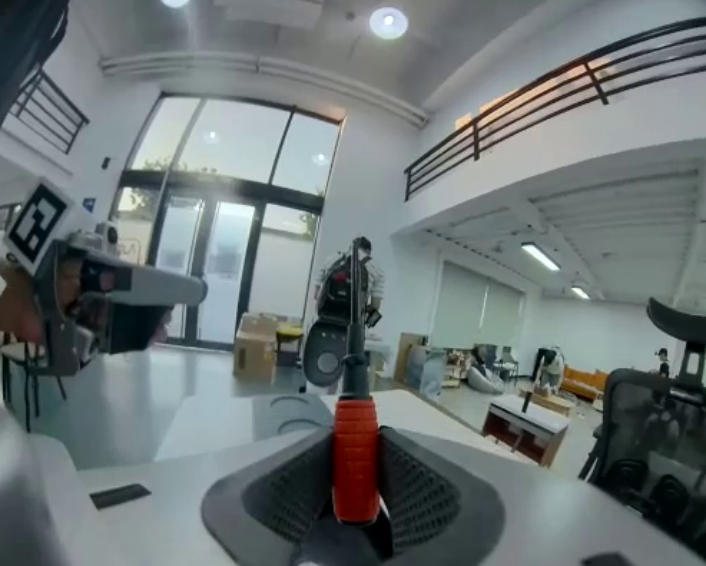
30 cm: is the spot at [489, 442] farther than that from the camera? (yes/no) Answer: yes
